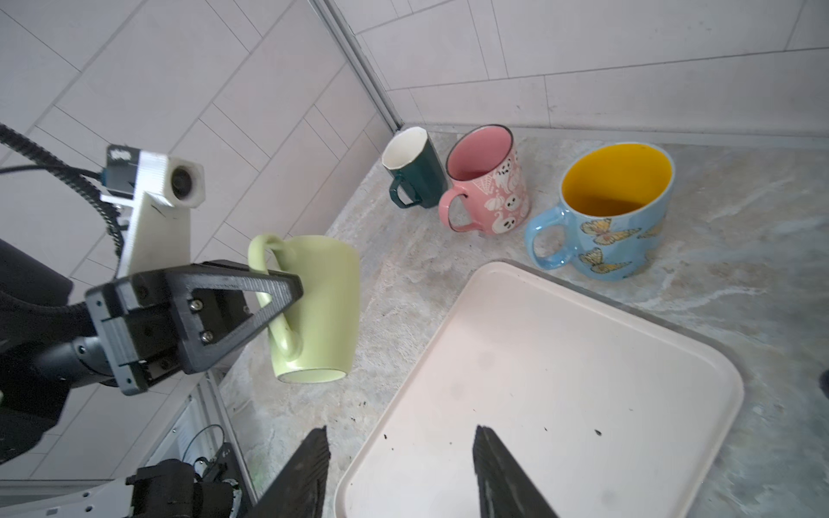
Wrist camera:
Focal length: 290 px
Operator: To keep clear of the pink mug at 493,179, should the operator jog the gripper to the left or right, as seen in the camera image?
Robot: Left
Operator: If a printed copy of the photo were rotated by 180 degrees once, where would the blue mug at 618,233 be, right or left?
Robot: Left
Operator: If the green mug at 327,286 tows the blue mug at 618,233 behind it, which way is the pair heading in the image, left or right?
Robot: Left
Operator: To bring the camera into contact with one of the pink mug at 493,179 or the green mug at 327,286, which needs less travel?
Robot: The green mug
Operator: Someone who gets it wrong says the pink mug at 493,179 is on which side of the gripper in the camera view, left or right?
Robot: Left
